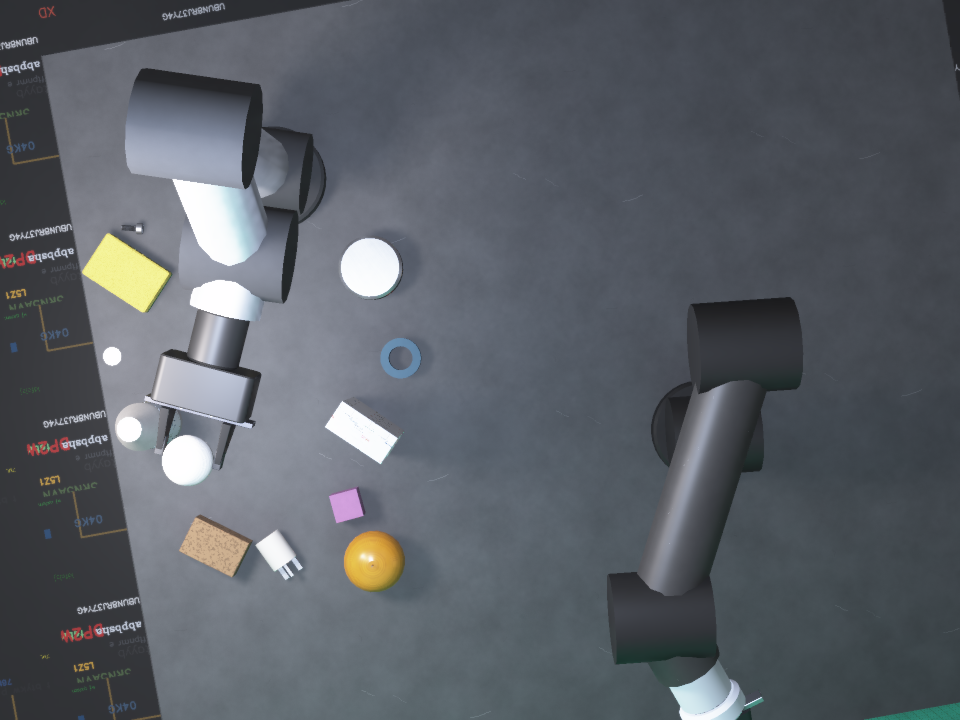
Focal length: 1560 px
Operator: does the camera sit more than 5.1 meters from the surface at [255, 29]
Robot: no
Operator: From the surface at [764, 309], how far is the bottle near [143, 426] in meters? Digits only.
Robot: 0.78
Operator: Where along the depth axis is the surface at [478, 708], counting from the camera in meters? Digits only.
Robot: 2.11
